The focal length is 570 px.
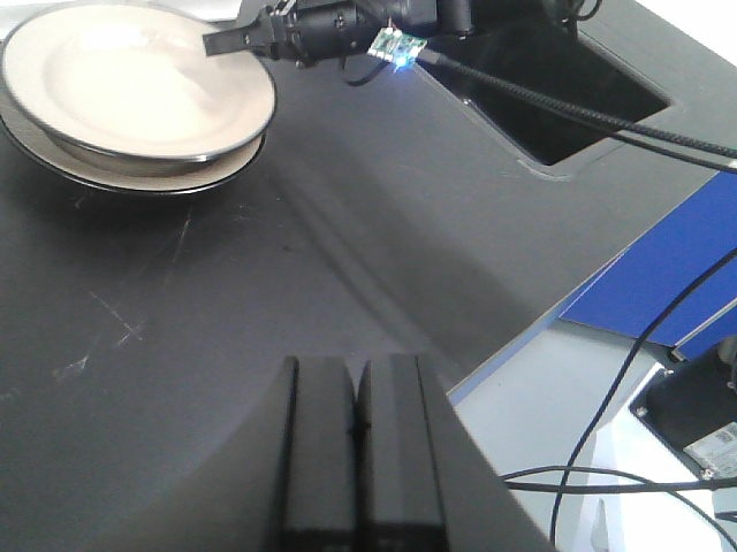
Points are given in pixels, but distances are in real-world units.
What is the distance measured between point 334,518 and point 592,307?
162.4 cm

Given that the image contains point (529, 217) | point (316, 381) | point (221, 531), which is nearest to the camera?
point (221, 531)

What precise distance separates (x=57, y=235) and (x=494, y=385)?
1.19 meters

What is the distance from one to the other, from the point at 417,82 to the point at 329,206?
11.36 inches

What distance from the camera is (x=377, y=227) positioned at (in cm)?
56.8

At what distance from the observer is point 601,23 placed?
1172 mm

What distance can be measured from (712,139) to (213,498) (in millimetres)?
1110

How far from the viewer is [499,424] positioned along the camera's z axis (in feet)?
4.44

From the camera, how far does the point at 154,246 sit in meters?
0.47

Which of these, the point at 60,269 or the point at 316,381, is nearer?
the point at 316,381

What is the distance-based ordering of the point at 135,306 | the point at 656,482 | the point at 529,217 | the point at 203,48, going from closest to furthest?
the point at 135,306
the point at 656,482
the point at 203,48
the point at 529,217

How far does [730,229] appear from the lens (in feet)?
4.24

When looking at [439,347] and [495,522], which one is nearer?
[495,522]

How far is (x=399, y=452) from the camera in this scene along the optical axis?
0.273 feet

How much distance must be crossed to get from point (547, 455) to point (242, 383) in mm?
1128

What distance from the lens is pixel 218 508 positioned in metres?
0.07

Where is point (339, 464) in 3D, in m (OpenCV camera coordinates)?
(-0.002, 0.031, 0.082)

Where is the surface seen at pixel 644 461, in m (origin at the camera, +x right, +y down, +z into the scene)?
(0.247, 0.180, 0.491)

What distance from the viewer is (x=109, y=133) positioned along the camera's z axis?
0.44m

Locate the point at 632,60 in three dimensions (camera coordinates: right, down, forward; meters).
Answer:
(0.534, -0.368, 1.102)

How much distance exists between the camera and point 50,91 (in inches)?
17.60

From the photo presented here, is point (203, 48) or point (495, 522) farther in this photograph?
point (203, 48)

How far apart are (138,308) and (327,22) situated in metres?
0.27
